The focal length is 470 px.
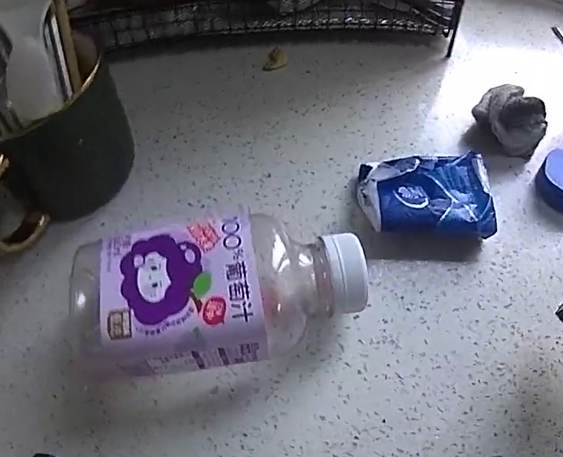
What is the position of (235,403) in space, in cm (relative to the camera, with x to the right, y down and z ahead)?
(-2.4, 9.1, 23.0)

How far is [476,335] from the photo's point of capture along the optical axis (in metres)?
0.25

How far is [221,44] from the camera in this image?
38.5 cm

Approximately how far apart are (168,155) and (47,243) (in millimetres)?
102

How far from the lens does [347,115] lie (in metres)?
0.34

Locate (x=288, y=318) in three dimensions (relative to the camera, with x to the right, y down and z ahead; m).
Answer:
(0.003, 0.041, 0.212)

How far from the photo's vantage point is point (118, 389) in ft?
0.77

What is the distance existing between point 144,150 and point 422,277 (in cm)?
20.6

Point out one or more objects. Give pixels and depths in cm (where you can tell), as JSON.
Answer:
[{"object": "desk", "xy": [297, 419], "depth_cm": 22.5}, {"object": "empty clear juice bottle", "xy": [212, 297]}]

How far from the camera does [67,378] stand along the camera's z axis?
9.33 inches

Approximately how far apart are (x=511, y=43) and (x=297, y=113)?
0.25m

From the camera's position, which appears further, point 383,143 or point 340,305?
point 383,143

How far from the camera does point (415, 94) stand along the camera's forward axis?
1.149 feet

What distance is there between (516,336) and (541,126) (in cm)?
15.4

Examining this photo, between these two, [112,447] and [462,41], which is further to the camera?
[462,41]

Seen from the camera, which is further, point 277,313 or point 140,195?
point 140,195

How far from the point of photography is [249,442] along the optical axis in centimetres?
21.9

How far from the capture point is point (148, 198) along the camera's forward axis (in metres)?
0.30
